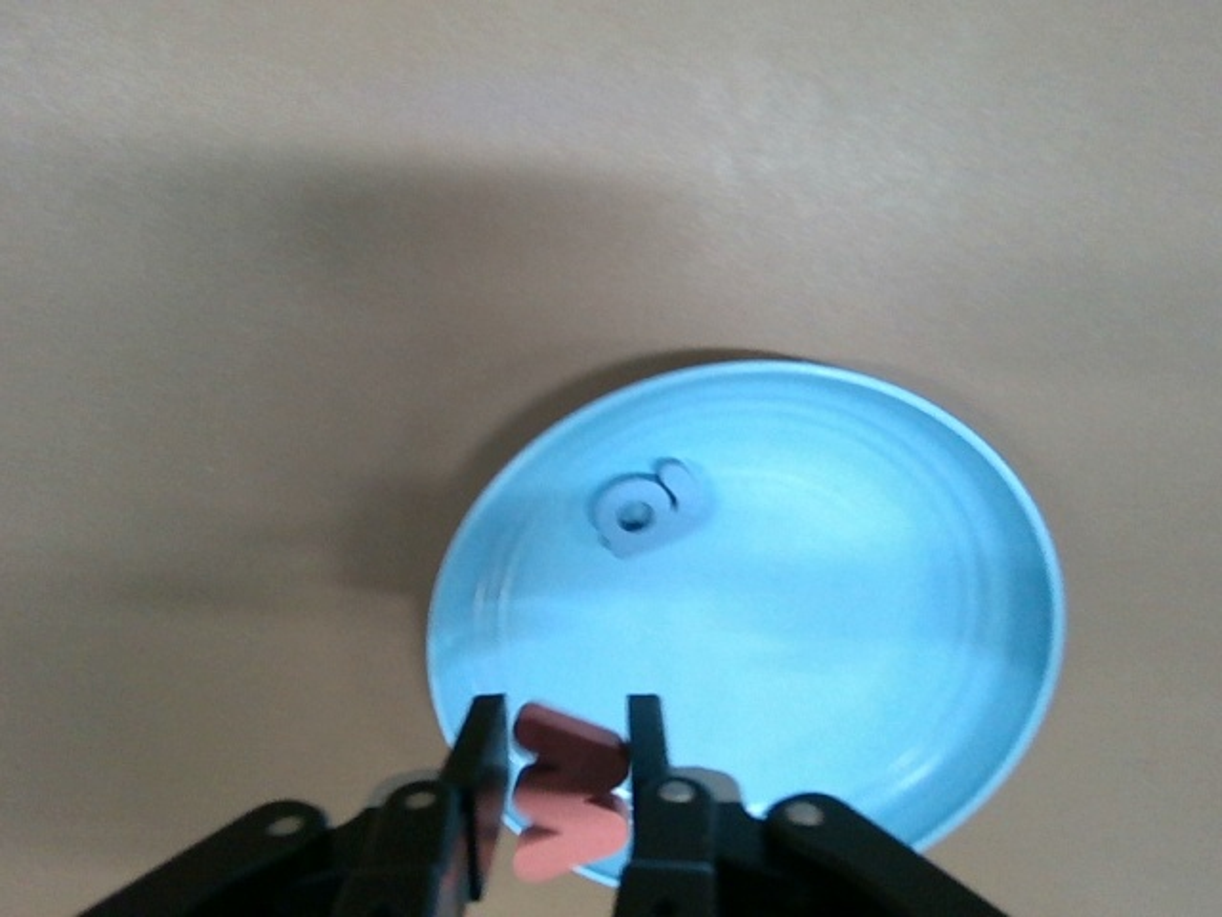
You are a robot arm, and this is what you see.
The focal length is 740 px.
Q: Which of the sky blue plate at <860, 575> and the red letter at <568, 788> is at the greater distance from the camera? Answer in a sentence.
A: When the sky blue plate at <860, 575> and the red letter at <568, 788> are compared by camera distance, the farther is the sky blue plate.
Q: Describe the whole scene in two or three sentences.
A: A black two-fingered gripper holds a reddish, zigzag-shaped piece near the edge of a light blue plate. A small grey-blue piece with a round hole lies on the plate. The plate sits on a plain tan surface with soft shadows across it.
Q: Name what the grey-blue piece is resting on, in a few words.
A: On the blue plate
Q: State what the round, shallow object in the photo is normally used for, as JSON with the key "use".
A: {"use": "serving or holding food"}
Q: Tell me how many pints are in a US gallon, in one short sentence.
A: There are 8 pints in a US gallon.
